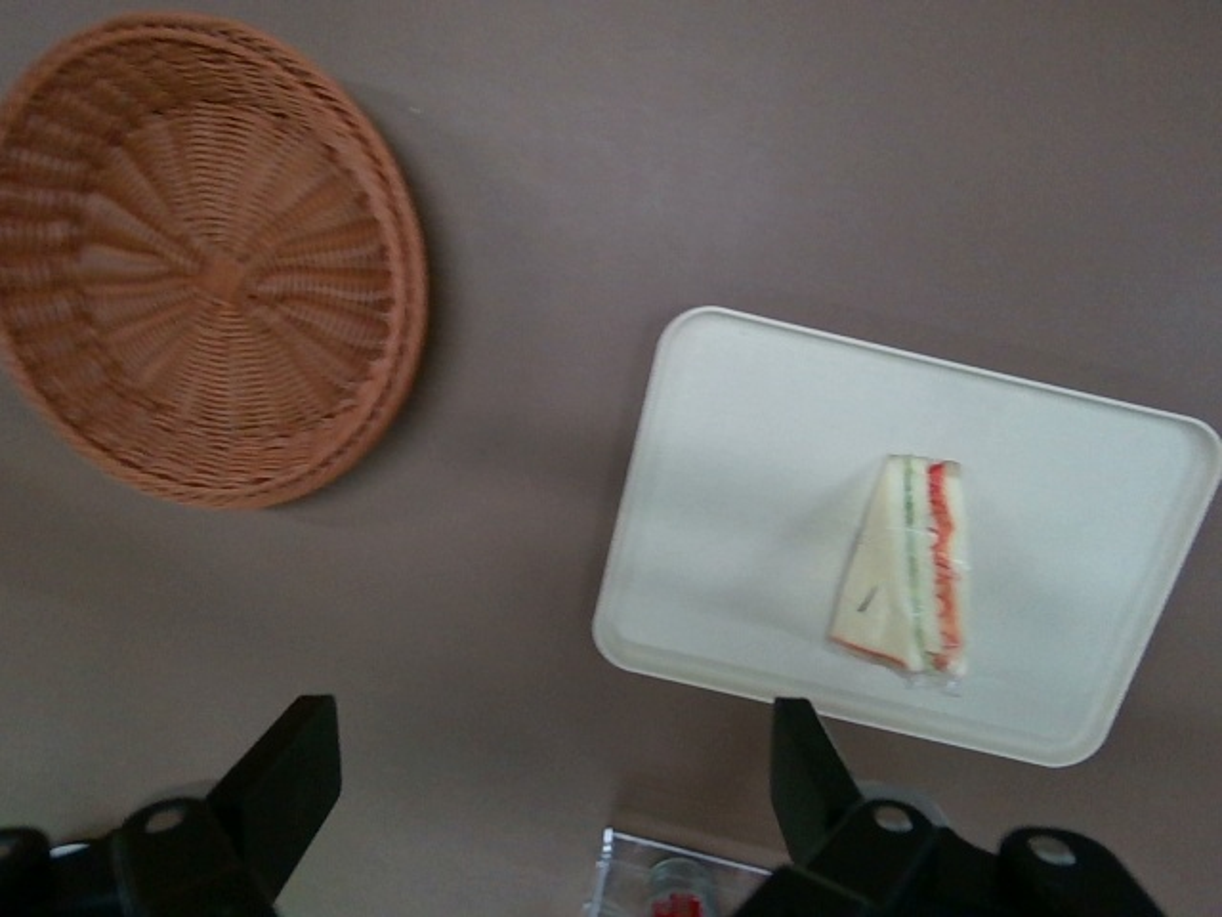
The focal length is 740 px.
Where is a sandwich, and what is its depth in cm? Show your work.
Location: (909, 562)
Opposite edges: (894, 666), (915, 457)
Size in the image = √((915 − 894)² + (666 − 457)²) = 210 px
Physical size ≈ 14.2 cm
Depth = focal length × physical size / size in the image = 740 × 14.2 / 210 = 50.0 cm
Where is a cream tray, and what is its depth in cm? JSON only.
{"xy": [745, 497], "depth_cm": 51.3}
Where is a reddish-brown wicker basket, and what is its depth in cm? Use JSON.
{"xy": [201, 260], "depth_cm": 48.7}
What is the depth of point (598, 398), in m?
0.506
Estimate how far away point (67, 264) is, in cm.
49.3
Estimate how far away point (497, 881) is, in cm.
60.3
